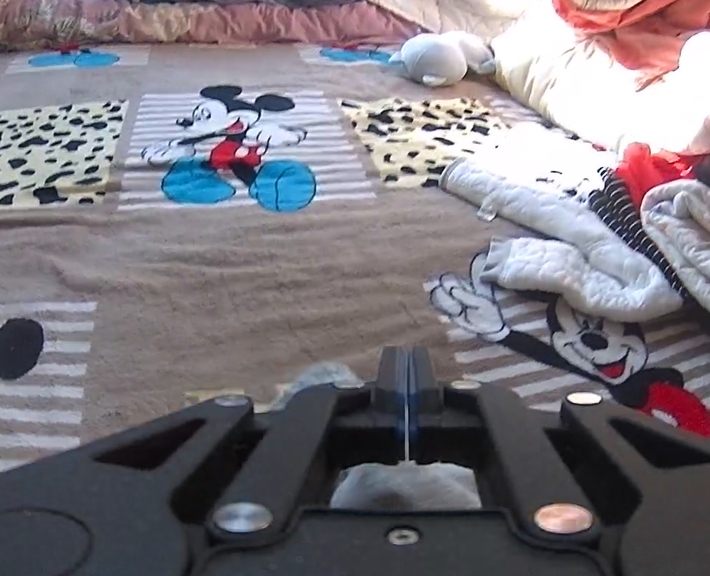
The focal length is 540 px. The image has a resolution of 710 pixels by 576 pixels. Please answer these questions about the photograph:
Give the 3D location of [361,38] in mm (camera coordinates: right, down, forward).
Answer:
(7, -539, 1091)

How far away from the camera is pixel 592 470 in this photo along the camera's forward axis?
0.258ft

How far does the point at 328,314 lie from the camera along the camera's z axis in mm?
481

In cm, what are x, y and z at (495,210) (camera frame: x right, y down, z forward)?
(16.8, -9.2, 63.1)

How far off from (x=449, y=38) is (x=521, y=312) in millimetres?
667

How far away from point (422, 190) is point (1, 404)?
1.712 ft

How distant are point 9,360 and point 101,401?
0.325 feet

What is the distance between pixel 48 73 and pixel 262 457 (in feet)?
3.40

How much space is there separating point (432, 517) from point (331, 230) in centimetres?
52.4

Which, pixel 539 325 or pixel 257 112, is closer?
pixel 539 325

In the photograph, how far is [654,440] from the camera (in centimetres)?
7.8

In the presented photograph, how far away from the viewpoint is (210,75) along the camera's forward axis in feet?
2.92

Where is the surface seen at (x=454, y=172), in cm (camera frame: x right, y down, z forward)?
(12.4, -14.6, 66.3)

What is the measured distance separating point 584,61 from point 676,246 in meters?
0.46

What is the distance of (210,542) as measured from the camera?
2.39 inches

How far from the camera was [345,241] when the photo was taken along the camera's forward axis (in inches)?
22.24

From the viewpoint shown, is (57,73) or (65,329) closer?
(65,329)

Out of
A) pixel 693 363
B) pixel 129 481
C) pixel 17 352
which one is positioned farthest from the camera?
pixel 693 363

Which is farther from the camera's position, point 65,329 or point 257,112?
point 257,112

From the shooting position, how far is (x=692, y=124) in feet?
1.84

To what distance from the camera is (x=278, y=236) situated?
558mm

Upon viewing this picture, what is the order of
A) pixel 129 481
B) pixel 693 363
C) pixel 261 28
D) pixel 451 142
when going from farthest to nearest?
pixel 261 28, pixel 451 142, pixel 693 363, pixel 129 481

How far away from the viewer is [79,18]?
0.93m
